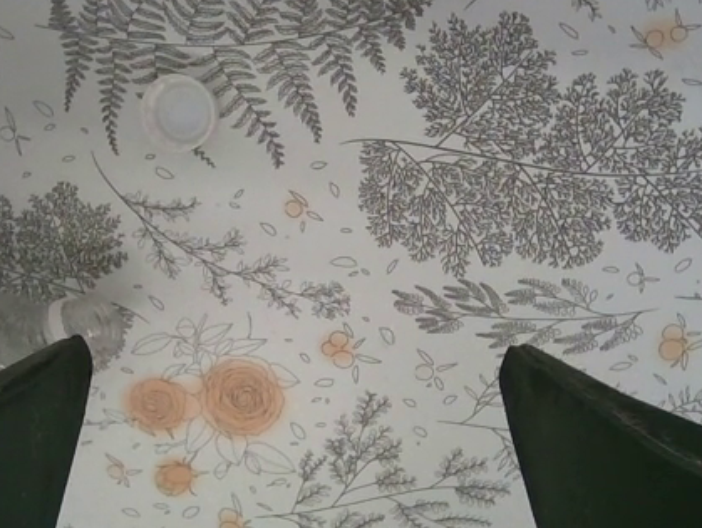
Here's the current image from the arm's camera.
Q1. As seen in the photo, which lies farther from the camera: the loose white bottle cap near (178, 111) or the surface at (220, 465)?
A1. the surface at (220, 465)

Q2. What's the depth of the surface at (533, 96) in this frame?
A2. approx. 273 mm

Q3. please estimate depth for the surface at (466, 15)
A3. approx. 267 mm

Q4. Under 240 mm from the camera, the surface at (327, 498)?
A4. no

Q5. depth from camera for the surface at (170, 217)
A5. approx. 288 mm

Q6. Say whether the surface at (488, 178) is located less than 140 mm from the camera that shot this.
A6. no

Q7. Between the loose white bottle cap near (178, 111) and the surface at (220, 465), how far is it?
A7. approx. 167 mm

